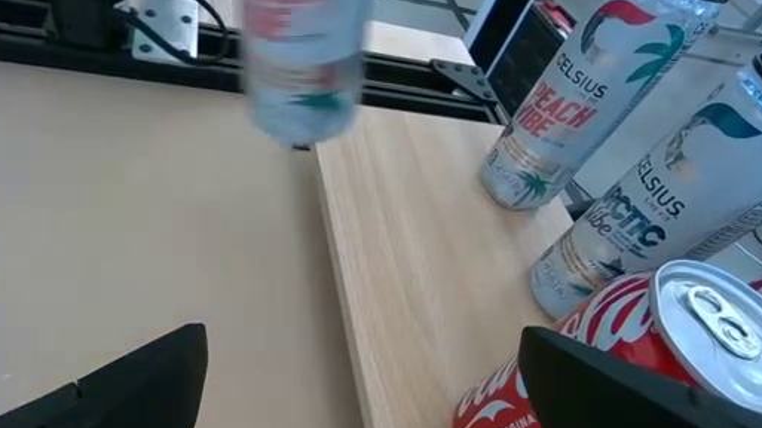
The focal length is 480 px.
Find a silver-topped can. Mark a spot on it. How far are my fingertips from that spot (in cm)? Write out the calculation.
Where the fingertips would meet: at (368, 346), depth: about 10.9 cm
Silver-topped can: at (706, 186), depth: about 20.8 cm
Ahead = object depth - fingertip depth = 20.8 - 10.9 = 9.9 cm
Right of the fingertips: about 15.7 cm
Down from the fingertips: about -5.2 cm
Distance = sqrt(ahead^2 + right^2 + down^2) = sqrt(9.9^2 + 15.7^2 + (-5.2)^2) = 19.3 cm
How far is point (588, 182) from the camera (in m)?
1.969
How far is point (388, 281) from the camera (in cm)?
28.1
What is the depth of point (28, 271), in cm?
27.5
